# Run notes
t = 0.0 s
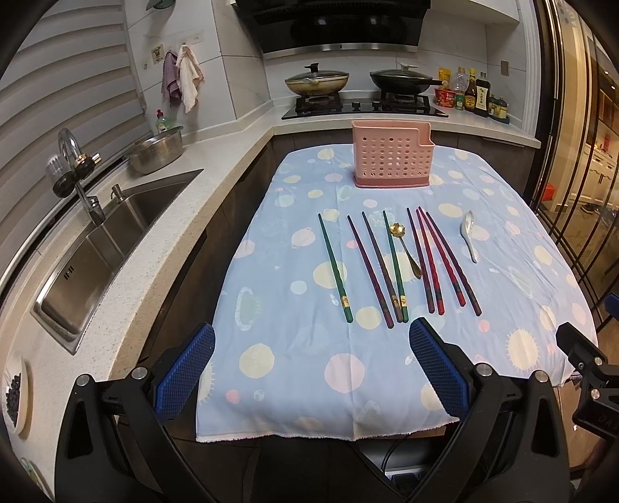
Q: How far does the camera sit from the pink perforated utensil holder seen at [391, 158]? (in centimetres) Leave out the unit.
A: 47.1
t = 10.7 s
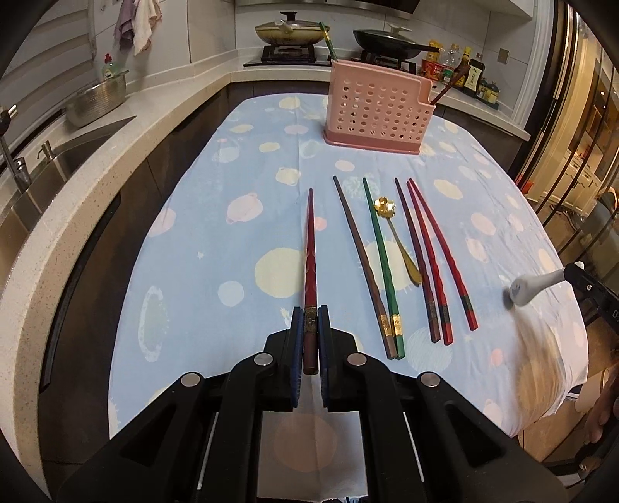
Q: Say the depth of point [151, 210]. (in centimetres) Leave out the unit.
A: 37.9
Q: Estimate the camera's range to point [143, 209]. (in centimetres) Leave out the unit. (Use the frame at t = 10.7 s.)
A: 34.9
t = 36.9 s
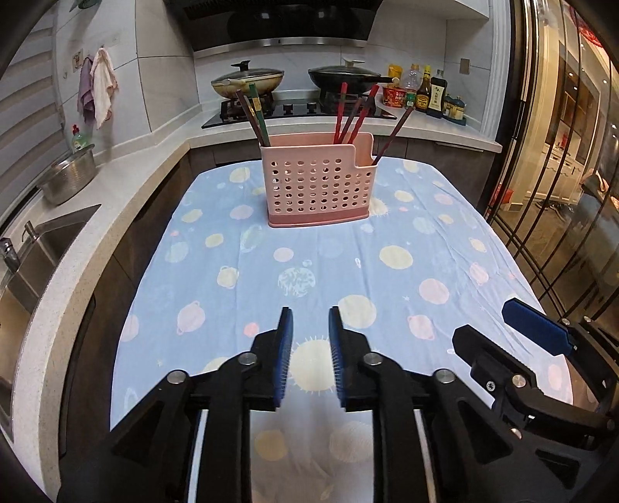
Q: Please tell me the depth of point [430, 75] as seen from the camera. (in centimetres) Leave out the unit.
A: 88.5
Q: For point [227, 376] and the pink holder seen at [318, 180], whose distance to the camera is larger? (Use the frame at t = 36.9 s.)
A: pink holder seen at [318, 180]
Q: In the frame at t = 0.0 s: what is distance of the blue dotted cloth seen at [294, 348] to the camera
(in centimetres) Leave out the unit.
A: 27.8
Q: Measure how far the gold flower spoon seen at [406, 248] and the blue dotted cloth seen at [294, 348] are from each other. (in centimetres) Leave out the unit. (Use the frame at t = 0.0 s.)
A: 24.3
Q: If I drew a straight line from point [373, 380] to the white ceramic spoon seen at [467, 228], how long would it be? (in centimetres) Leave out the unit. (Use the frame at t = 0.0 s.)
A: 33.4
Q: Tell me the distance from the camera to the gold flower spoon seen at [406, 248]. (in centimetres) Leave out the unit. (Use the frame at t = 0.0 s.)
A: 37.7
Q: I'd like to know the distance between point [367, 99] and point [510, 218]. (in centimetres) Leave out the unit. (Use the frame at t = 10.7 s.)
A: 32.4
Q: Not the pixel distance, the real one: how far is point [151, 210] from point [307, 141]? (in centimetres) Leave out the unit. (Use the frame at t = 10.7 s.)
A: 31.8
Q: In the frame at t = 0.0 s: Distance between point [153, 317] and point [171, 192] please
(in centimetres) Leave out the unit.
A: 46.4
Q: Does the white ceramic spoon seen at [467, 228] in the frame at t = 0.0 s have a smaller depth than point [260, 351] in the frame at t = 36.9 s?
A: nope
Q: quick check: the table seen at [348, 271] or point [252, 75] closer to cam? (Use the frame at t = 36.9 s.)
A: table seen at [348, 271]
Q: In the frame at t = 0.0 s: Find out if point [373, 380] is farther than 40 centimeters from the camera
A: nope
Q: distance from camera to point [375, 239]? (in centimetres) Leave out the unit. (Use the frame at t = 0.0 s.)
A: 39.9
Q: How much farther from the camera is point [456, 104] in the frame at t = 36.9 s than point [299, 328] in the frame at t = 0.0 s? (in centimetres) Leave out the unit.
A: 57.9
